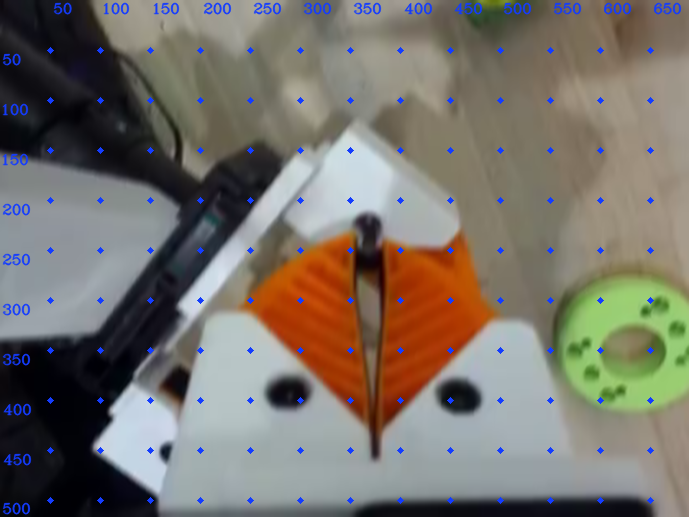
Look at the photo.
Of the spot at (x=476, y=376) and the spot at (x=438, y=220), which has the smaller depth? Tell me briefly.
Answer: The spot at (x=476, y=376) is nearer.
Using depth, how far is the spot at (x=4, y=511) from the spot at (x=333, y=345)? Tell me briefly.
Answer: 1892 mm
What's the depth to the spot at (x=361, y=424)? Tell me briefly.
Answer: Around 132 mm.
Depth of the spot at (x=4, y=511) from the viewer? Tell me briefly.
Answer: About 1674 mm.
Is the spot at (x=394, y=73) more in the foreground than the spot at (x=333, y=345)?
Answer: No
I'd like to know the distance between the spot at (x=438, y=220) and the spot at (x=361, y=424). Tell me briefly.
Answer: Straight line: 100 mm.
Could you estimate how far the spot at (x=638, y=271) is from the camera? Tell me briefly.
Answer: Estimated at 373 mm.
